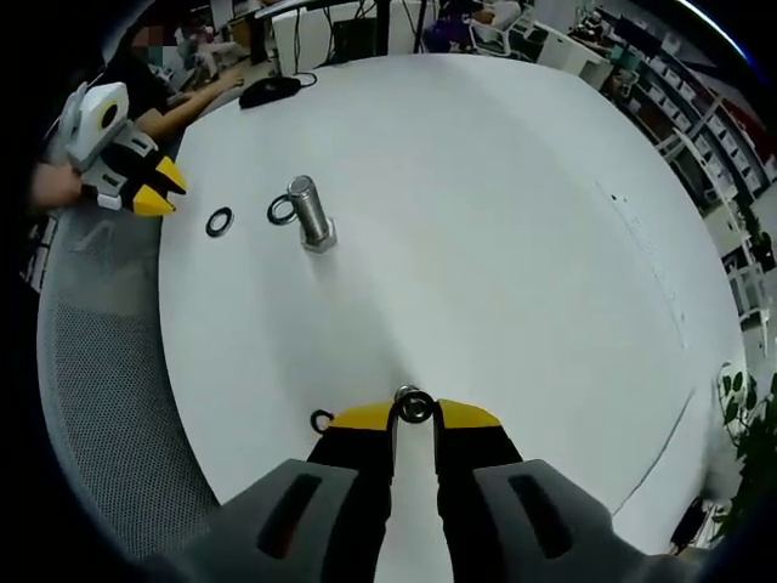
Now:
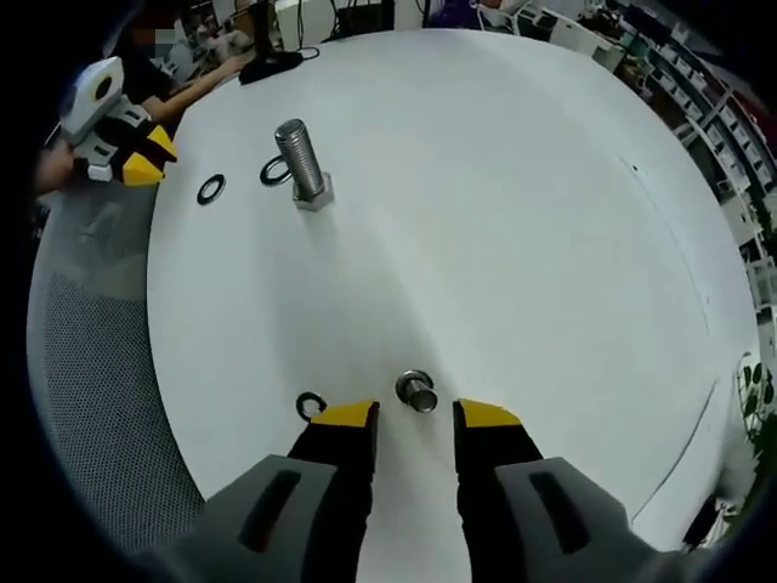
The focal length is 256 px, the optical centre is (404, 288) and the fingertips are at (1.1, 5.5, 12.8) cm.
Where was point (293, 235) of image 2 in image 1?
[299, 272]
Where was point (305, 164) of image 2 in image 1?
[313, 216]
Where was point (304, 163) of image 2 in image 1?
[312, 215]
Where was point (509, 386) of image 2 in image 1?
[492, 398]
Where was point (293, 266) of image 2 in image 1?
[302, 302]
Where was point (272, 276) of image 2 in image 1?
[283, 310]
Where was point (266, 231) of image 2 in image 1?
[276, 268]
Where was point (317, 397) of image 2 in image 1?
[327, 414]
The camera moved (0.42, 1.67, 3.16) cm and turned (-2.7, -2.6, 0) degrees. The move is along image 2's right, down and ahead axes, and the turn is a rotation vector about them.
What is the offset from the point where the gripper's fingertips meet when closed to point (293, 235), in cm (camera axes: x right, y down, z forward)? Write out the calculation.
In image 1: (299, 272)
Lens distortion: too large to triangulate
Depth by eye ≈ 16.7 cm
Right of the camera ≈ -7.9 cm
Down from the camera ≈ -3.8 cm
Offset = (right, down, depth) − fingertips = (-7.9, -3.8, 16.7) − (1.1, 5.5, 12.8) = (-9.0, -9.3, 3.9) cm
Is that point where the fingertips would close? no
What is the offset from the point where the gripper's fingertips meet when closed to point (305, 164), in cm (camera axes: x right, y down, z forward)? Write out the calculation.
In image 1: (313, 216)
Lens distortion: too large to triangulate
Depth by eye ≈ 13.8 cm
Right of the camera ≈ -6.2 cm
Down from the camera ≈ -7.7 cm
Offset = (right, down, depth) − fingertips = (-6.2, -7.7, 13.8) − (1.1, 5.5, 12.8) = (-7.3, -13.2, 1.0) cm
Is that point where the fingertips would close? no
